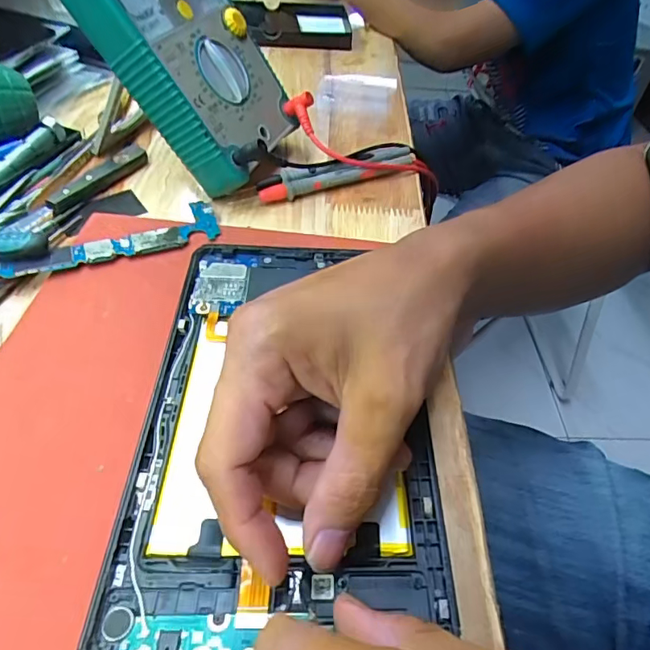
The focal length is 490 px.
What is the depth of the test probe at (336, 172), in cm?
36.4
